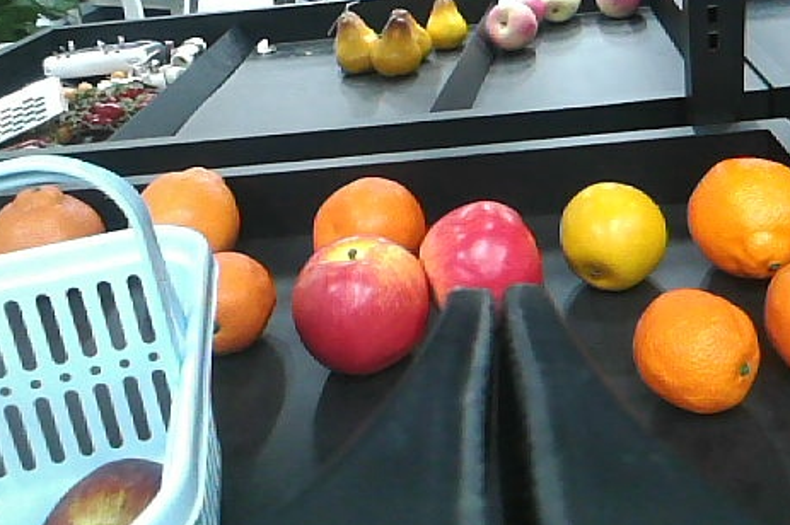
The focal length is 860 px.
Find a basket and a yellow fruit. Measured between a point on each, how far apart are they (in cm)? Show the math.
Basket: at (79, 336), depth ≈ 51.5 cm
Yellow fruit: at (615, 234), depth ≈ 64.4 cm
Gap across the image ≈ 33.9 cm
Depth gap = 64.4 - 51.5 = 12.9 cm
Straight-line distance = √(gap across the image² + depth gap²) = √(33.9² + 12.9²) = 36.3 cm
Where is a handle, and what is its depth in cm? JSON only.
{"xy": [7, 174], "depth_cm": 35.1}
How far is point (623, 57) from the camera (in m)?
1.25
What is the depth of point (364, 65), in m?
1.31
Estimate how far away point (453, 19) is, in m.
1.38
